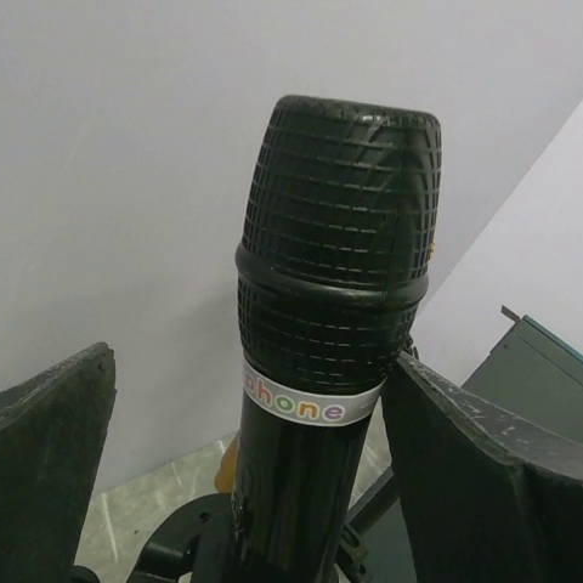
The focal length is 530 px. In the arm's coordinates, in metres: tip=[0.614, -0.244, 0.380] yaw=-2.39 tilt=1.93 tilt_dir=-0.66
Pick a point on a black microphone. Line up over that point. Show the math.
Black microphone: at (333, 252)
Going straight down, the gripper lands at: (155, 538)
Offset right in the picture ~ 0.000 m
Offset up in the picture ~ -0.026 m, ignoring height (the point only appears above the landing spot because of the viewpoint)
Picture right, in the arm's axes = (cos(yaw), sin(yaw)) = (cos(-2.39), sin(-2.39)) = (-0.731, -0.683)
Picture up, in the arm's axes = (-sin(yaw), cos(yaw)) = (0.683, -0.731)
Move = offset right * picture right + offset up * picture up = 0.000 * (-0.731, -0.683) + (-0.026) * (0.683, -0.731) = (-0.018, 0.019) m
Target = tip + move = (0.614, -0.244) + (-0.018, 0.019) = (0.596, -0.225) m
Length of the move = sqrt((-0.018)**2 + 0.019**2) = 0.026 m
Lined up already (within 0.02 m)? 0.026 >= 0.02, so no
